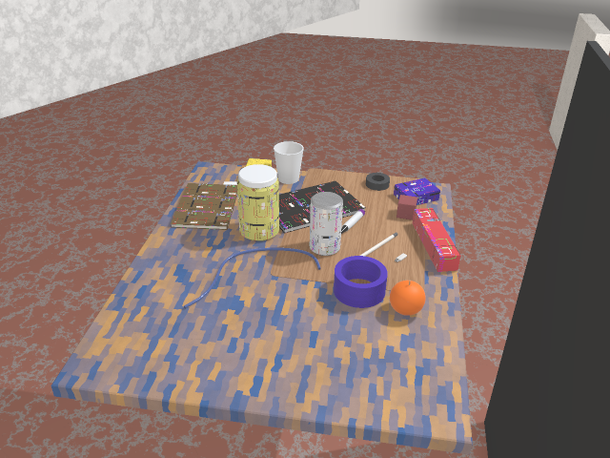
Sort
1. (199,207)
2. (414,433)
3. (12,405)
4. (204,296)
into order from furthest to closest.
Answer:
(12,405) → (199,207) → (204,296) → (414,433)

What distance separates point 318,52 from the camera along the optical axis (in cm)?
522.1

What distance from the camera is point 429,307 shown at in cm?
115.9

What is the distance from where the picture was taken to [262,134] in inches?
151.73

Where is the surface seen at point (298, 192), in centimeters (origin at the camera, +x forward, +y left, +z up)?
(148.9, 1.5, 8.9)

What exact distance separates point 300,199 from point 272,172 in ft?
0.618

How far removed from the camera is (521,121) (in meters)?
4.083

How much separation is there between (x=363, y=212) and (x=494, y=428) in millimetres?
903

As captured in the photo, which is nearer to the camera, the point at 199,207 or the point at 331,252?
the point at 331,252

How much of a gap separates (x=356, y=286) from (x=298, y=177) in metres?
0.499

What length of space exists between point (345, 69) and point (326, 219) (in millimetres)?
3874

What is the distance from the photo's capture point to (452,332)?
110.4 centimetres

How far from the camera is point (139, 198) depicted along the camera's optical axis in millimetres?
3173

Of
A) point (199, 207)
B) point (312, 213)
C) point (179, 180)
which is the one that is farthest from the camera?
point (179, 180)

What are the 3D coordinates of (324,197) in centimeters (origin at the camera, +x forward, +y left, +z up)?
(124.9, -4.0, 6.3)

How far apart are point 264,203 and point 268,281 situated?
6.55 inches

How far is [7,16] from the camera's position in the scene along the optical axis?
3.777 metres

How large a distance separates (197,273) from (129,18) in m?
3.722

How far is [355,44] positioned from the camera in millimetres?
5439

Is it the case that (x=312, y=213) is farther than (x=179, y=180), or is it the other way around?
(x=179, y=180)

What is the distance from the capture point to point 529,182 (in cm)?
338.7

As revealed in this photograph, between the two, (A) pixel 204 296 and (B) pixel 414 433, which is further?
(A) pixel 204 296

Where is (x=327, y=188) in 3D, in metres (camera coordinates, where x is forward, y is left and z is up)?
(1.506, -0.055, 0.099)
